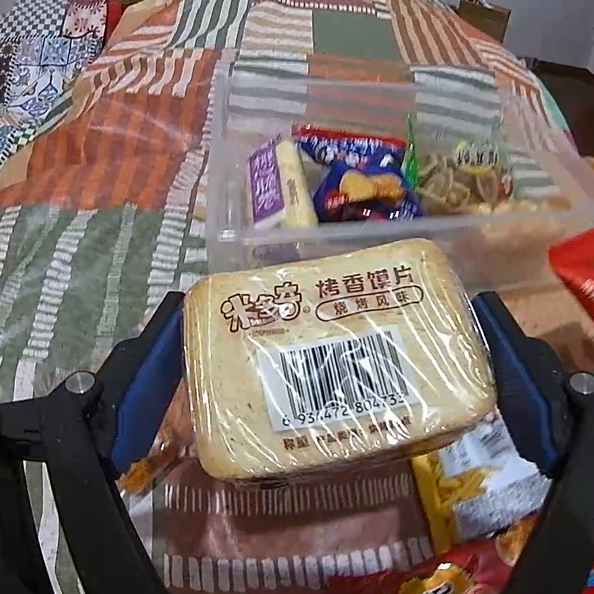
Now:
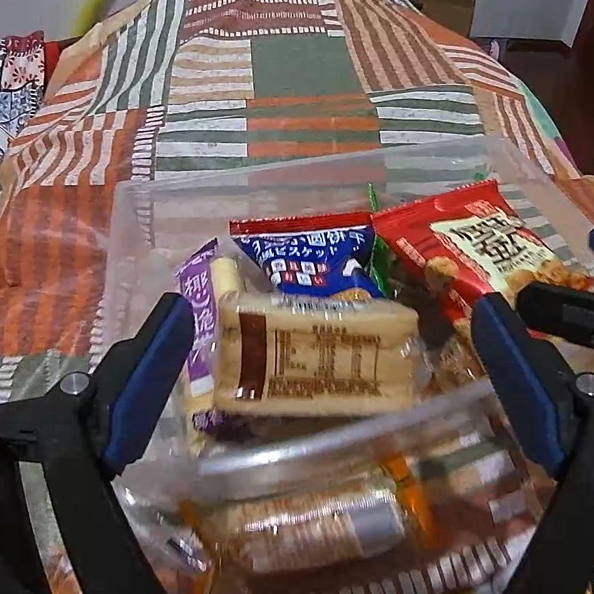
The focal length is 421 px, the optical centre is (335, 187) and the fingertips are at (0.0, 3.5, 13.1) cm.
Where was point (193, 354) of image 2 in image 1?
[260, 204]
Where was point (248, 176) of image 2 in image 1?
[306, 107]
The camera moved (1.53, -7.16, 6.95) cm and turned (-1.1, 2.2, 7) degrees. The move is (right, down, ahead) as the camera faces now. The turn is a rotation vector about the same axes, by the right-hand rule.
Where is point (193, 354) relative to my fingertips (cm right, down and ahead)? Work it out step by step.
Match in image 1: (260, 204)
Lens distortion: too large to triangulate
Estimated depth ≈ 18.9 cm
Right of the camera ≈ -7.0 cm
Down from the camera ≈ 8.3 cm
From the fingertips = (right, down, depth) − fingertips = (-7.0, 8.3, 18.9) − (0.0, 3.5, 13.1) = (-7.0, 4.8, 5.8) cm
If I closed now, would that point be between the fingertips? no
